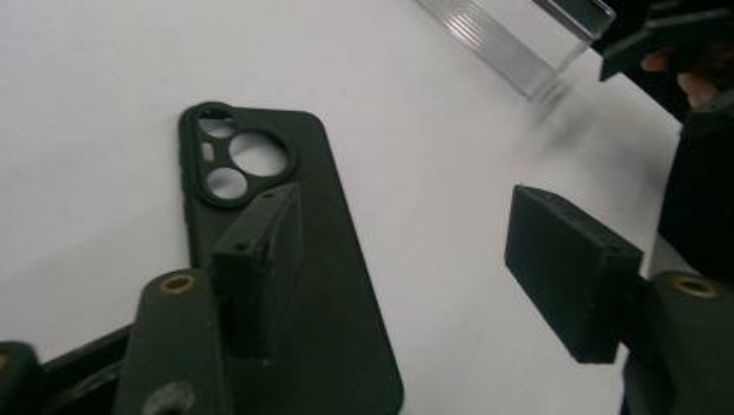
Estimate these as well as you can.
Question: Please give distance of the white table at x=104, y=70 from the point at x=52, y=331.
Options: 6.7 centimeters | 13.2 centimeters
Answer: 13.2 centimeters

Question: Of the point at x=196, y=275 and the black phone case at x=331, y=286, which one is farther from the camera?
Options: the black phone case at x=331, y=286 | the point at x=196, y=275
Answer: the black phone case at x=331, y=286

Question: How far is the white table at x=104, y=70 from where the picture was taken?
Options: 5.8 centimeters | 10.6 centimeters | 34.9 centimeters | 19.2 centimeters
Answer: 19.2 centimeters

